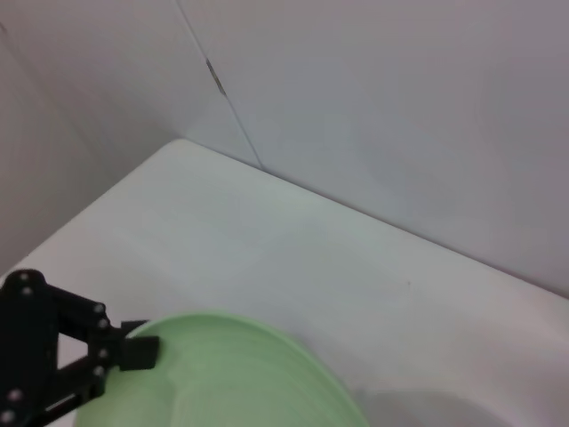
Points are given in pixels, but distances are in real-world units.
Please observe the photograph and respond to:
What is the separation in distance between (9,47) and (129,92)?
39.7 cm

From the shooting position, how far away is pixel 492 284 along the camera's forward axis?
18.38 inches

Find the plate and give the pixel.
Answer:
(231, 374)

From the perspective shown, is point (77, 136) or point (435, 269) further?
point (77, 136)

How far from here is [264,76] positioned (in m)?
0.524

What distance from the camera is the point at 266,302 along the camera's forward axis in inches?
21.17

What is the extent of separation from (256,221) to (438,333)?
0.854ft

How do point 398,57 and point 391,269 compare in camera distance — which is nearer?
point 398,57

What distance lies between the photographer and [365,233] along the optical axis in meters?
0.558

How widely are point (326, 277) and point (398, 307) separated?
83 mm

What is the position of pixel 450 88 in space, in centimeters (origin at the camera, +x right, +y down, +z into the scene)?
(10.8, -8.6, 36.7)

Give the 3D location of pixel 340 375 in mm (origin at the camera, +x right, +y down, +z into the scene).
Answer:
(42, 135, 454)

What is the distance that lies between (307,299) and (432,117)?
217mm

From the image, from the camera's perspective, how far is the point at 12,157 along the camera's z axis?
1165 millimetres

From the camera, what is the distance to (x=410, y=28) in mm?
355

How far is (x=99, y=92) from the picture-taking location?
94.5cm

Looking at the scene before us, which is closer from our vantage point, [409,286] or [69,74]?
[409,286]

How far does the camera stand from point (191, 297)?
0.580 meters
